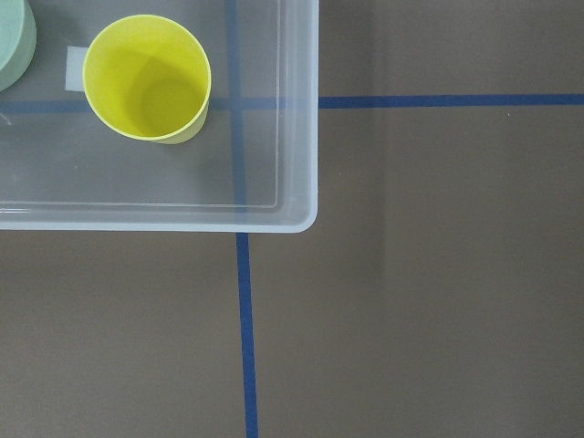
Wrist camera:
Quick one: depth of pixel (17, 160)? Use inches.
~13.0 inches
Judge whether pixel (503, 168) lies more than 30 inches away from the camera. (yes/no)
No
Please compute the straight-line distance between pixel (167, 271) and pixel (229, 399). Use inches.
~4.7 inches
I need to know if pixel (402, 268) is closer than 29 inches to the camera. (yes/no)
Yes
Camera distance of pixel (278, 373)? Use inches.
~14.1 inches
Find the depth of pixel (167, 271). Use inches.
~13.6 inches
How far away does pixel (263, 337) sit from the point where this was shot? Use inches.
~14.0 inches
